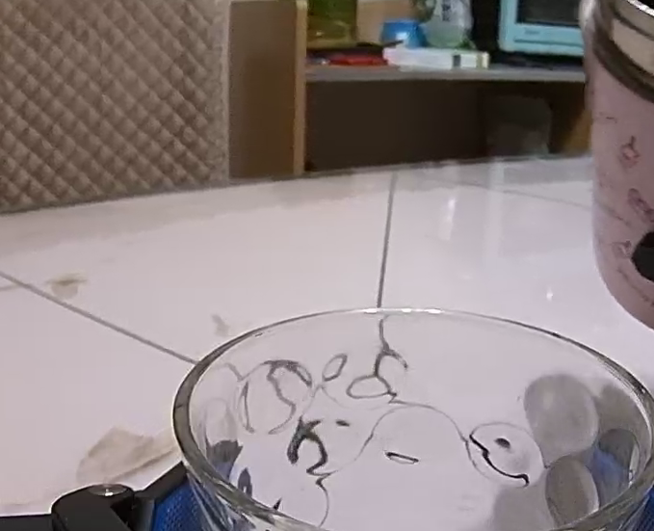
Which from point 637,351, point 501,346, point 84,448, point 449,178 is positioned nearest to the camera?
point 501,346

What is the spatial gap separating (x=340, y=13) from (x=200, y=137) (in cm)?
32.7

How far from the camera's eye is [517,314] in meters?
0.368

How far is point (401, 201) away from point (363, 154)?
3.008 feet

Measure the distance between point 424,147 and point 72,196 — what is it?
0.737 m

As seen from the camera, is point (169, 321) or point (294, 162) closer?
point (169, 321)

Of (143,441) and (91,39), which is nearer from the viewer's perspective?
(143,441)

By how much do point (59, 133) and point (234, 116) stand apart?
0.377 m

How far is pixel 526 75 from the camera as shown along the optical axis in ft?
3.872

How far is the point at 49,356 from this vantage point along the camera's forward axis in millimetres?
322

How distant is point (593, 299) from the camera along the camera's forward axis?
38.9 cm

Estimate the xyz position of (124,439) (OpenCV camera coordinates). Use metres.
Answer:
(-0.077, 0.065, 0.261)

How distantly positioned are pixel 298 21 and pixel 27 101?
1.502 feet

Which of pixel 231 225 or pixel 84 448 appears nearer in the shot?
pixel 84 448

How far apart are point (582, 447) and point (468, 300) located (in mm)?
263

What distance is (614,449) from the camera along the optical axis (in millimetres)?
119

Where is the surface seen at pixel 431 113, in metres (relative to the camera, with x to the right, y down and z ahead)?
(0.216, -0.320, 1.492)

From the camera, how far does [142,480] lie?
0.784 feet

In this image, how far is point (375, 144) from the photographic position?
147.3cm

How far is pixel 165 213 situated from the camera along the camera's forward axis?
21.09 inches

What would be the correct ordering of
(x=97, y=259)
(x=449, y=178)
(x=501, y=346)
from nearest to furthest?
(x=501, y=346) → (x=97, y=259) → (x=449, y=178)

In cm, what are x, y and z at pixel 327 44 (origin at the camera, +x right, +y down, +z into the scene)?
(-0.4, -38.7, 123.8)

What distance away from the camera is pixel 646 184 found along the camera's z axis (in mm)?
183
